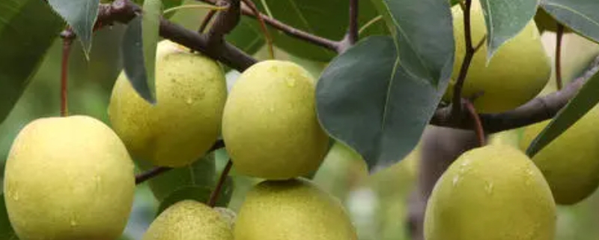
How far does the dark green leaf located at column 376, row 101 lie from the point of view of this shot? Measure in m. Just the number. 1.12
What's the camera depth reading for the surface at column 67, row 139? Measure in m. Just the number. 1.13
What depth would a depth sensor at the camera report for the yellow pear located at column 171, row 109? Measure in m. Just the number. 1.21
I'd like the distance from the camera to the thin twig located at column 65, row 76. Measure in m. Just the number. 1.19
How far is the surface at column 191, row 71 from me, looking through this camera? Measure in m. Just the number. 1.22
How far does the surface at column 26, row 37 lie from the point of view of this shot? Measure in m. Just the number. 1.34
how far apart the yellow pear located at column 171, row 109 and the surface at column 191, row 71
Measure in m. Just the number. 0.03
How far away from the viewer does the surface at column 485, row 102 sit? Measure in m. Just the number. 1.27
